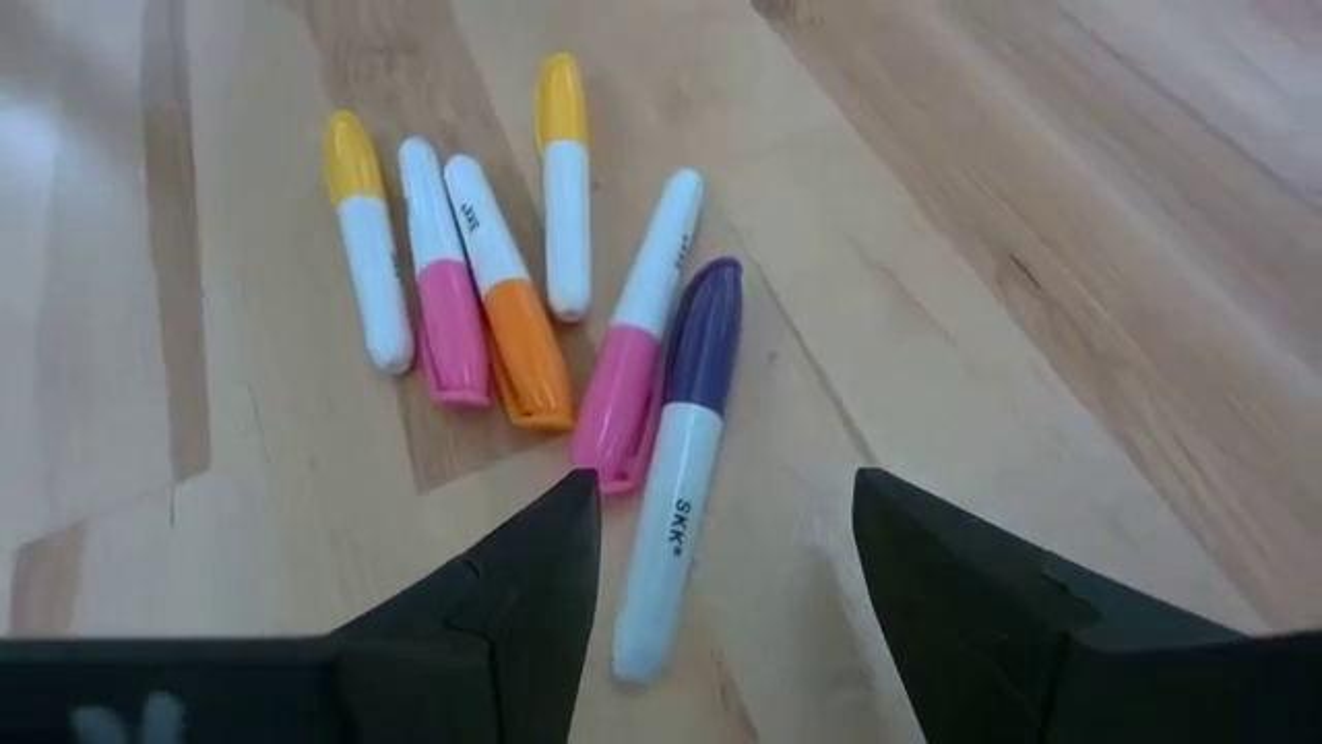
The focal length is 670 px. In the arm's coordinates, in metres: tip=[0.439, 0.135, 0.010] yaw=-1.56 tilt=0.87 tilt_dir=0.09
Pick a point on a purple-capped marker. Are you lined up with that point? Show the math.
Purple-capped marker: pixel (676, 466)
Where the gripper would land, going straight down: (728, 530)
Offset right in the picture ≈ -0.009 m
Offset up in the picture ≈ 0.009 m
Picture right, in the arm's axes = (cos(yaw), sin(yaw)) = (cos(-1.56), sin(-1.56)) = (0.011, -1.000)
Picture up, in the arm's axes = (-sin(yaw), cos(yaw)) = (1.000, 0.011)
Move = offset right × picture right + offset up × picture up = -0.009 × (0.011, -1.000) + 0.009 × (1.000, 0.011) = (0.009, 0.009) m
Target = tip + move = (0.439, 0.135) + (0.009, 0.009) = (0.448, 0.144) m
Distance to move = √(0.009² + 0.009²) = 0.013 m
Lined up (within 0.02 m)? 0.013 < 0.02, so yes
